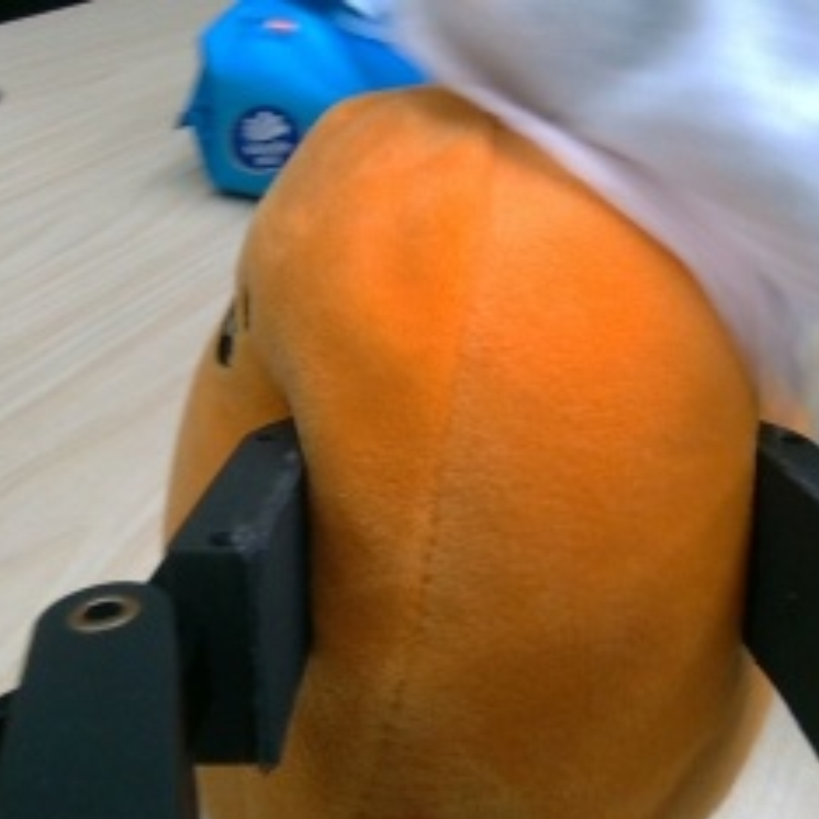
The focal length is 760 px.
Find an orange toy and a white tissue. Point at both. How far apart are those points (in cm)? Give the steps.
Orange toy: at (484, 341), depth ≈ 7.8 cm
White tissue: at (743, 113), depth ≈ 8.7 cm
Gap across the image ≈ 4.0 cm
Depth gap = 8.7 - 7.8 = 0.9 cm
Straight-line distance = √(gap across the image² + depth gap²) = √(4.0² + 0.9²) = 4.1 cm
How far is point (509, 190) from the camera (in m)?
0.08
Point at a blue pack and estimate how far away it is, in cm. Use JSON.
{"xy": [295, 54], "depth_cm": 30.8}
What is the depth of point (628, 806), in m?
0.09
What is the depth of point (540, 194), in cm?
8.2
